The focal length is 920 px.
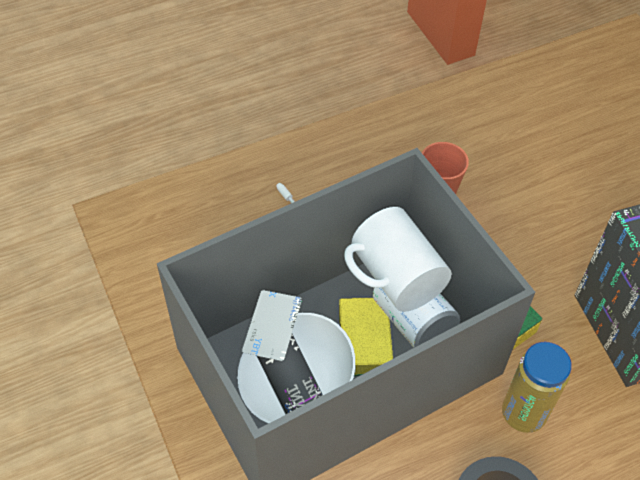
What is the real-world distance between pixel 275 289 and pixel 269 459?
0.303m

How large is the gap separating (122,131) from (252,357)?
1398 millimetres

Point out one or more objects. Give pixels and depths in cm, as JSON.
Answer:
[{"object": "card", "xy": [272, 325], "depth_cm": 114.0}, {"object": "jar", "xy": [536, 386], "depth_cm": 112.8}]

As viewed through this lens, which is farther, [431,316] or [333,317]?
[333,317]

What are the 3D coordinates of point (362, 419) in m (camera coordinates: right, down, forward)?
(0.052, 0.220, 1.126)

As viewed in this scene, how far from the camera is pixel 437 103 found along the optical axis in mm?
1577

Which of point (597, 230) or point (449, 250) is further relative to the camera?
point (597, 230)

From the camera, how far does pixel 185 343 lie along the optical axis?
46.92 inches

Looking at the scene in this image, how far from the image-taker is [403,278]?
114.0cm

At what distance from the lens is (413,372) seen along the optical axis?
43.10 inches

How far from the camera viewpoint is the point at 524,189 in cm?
147.3

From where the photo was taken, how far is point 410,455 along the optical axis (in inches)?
47.89

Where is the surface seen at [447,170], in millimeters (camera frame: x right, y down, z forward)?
(200, -109, 1445)

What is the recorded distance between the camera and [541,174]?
1.491m

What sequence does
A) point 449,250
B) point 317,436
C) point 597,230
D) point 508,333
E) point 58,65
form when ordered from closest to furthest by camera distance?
point 317,436, point 508,333, point 449,250, point 597,230, point 58,65

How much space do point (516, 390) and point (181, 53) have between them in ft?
5.900

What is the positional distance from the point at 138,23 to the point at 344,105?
2.268ft

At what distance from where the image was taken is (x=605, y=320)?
128.4 centimetres
